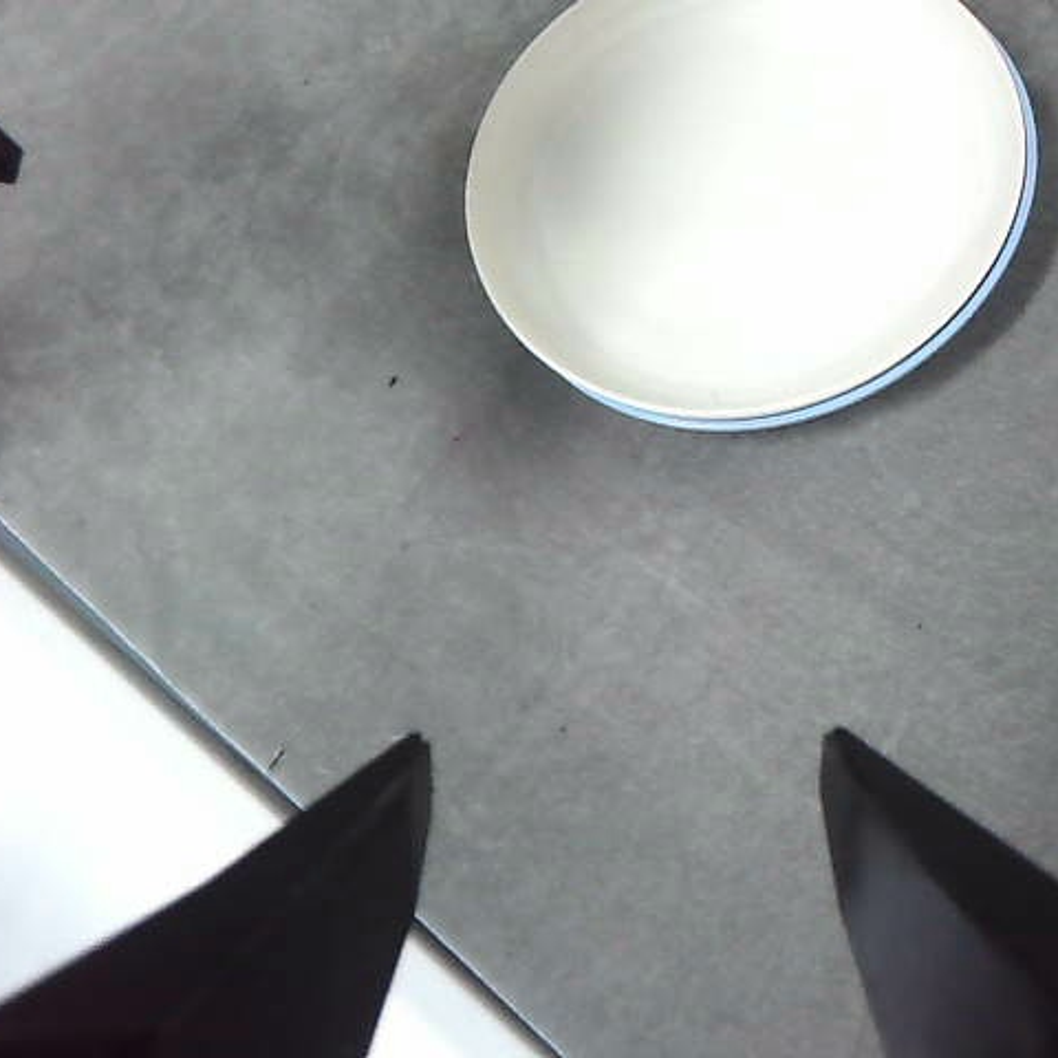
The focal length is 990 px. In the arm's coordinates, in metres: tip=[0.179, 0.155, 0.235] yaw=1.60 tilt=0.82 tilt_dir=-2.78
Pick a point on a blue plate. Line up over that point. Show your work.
Blue plate: pixel (1001, 261)
Spot straight below the gripper: (844, 872)
Offset right in the picture ~ 0.070 m
Offset up in the picture ~ 0.188 m
Picture right, in the arm's axes = (cos(yaw), sin(yaw)) = (cos(1.60), sin(1.60)) = (-0.029, 1.000)
Picture up, in the arm's axes = (-sin(yaw), cos(yaw)) = (-1.000, -0.029)
Move = offset right * picture right + offset up * picture up = 0.070 * (-0.029, 1.000) + 0.188 * (-1.000, -0.029) = (-0.190, 0.065) m
New position = tip + move = (0.179, 0.155) + (-0.190, 0.065) = (-0.011, 0.220) m
Length of the move = sqrt((-0.190)**2 + 0.065**2) = 0.201 m
Lined up to begin with (within 0.02 m)? 0.201 >= 0.02, so no
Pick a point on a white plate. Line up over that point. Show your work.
White plate: pixel (750, 201)
Spot straight below the gripper: (844, 872)
Offset right in the picture ~ -0.015 m
Offset up in the picture ~ 0.246 m
Picture right, in the arm's axes = (cos(yaw), sin(yaw)) = (cos(1.60), sin(1.60)) = (-0.029, 1.000)
Picture up, in the arm's axes = (-sin(yaw), cos(yaw)) = (-1.000, -0.029)
Move = offset right * picture right + offset up * picture up = -0.015 * (-0.029, 1.000) + 0.246 * (-1.000, -0.029) = (-0.246, -0.022) m
New position = tip + move = (0.179, 0.155) + (-0.246, -0.022) = (-0.067, 0.133) m
Length of the move = sqrt((-0.246)**2 + (-0.022)**2) = 0.247 m
Lined up to begin with (within 0.02 m)? 0.247 >= 0.02, so no
